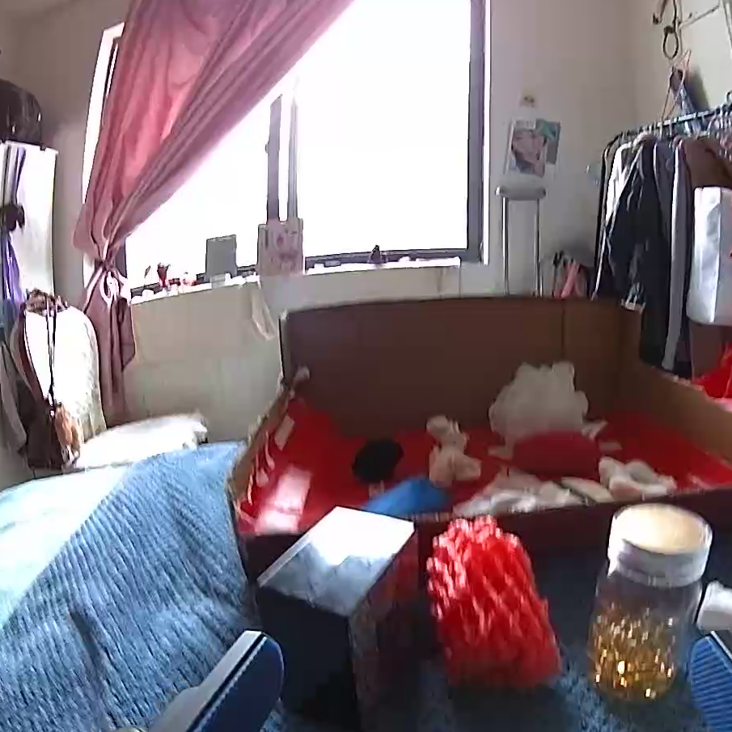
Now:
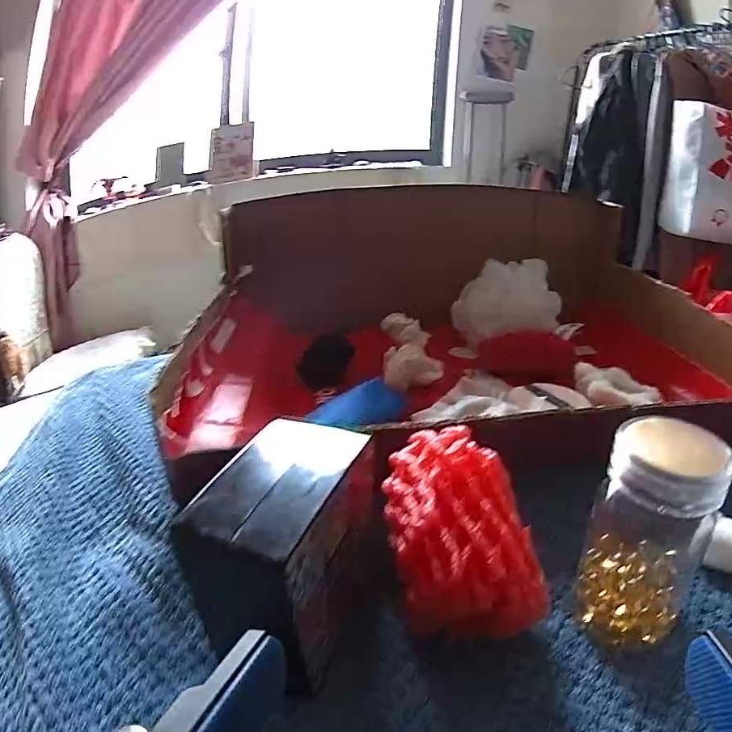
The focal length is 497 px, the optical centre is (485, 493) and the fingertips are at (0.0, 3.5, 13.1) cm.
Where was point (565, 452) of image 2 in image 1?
[585, 539]
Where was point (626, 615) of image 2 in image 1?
[628, 672]
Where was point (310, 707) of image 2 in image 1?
out of view
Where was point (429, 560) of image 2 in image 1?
[462, 624]
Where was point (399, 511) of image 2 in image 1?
[438, 585]
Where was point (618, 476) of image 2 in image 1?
[615, 556]
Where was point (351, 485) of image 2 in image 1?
[401, 564]
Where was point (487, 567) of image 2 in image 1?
[508, 630]
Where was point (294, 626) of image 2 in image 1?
[352, 673]
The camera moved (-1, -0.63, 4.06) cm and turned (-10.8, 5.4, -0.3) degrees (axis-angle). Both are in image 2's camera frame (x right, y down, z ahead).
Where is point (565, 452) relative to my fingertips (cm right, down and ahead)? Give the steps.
In image 1: (585, 539)
Lens distortion: small
With the camera's turn undone = (585, 539) rotated by (10.8, -5.4, 0.3) degrees = (537, 445)
Parallax in x = 537 − 565 = -28 px
Pixels from centre = 537 − 485 = 52 px
Depth = (focal length × move right − pixels from centre × move ahead) ÷ parallax = (497 × (-1) − 52 × 4.06) ÷ (-28) = (-497 − 211.12) ÷ (-28) = -708.12 ÷ (-28) = 25.3 cm
Right of the camera = (x − centre x) × depth ÷ focal length = (565 − 485) × 25.3 ÷ 497 = 4.1 cm
Down from the camera = (y − centre y) × depth ÷ focal length = (452 − 493) × 25.3 ÷ 497 = -2.1 cm
From the fingertips = (right, down, depth) − fingertips = (4.1, -2.1, 25.3) − (0.0, 3.5, 13.1) = (4.1, -5.6, 12.2) cm
Would closing now pinch that exact spot? no
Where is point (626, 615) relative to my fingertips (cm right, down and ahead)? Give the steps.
In image 1: (628, 672)
Lens distortion: too large to triangulate
Depth by eye ≈ 17.0 cm
Right of the camera ≈ 5.1 cm
Down from the camera ≈ 4.4 cm
From the fingertips = (right, down, depth) − fingertips = (5.1, 4.4, 17.0) − (0.0, 3.5, 13.1) = (5.1, 0.9, 3.9) cm
Would closing now pinch that exact spot? no
